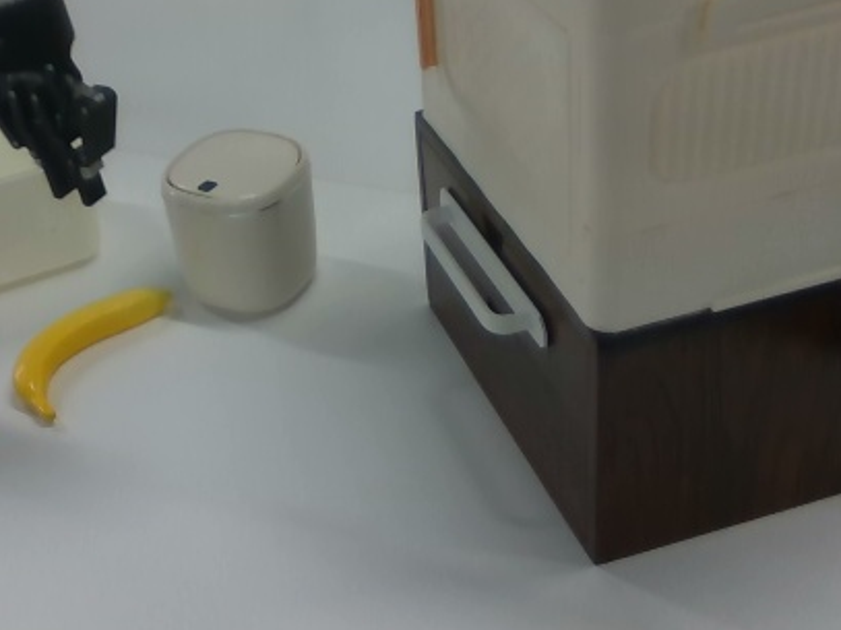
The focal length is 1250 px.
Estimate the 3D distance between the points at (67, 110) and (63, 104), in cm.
0.9
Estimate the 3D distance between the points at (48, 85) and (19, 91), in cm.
3.4
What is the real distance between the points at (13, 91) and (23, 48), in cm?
5.6
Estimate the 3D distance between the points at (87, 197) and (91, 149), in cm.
5.6
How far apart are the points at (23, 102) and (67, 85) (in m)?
0.05
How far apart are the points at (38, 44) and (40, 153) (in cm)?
11.3
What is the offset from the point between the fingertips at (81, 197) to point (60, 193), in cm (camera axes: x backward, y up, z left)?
-0.4, 0.3, 1.7
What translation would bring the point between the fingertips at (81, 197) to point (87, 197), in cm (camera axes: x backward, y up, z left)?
2.4, -0.1, -0.8
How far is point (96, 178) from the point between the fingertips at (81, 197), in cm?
3.6
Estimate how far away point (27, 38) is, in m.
0.87
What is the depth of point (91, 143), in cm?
91.0
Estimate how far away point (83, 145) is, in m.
0.92
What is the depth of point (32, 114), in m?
0.94
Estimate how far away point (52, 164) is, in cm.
97.5
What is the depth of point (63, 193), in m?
0.99
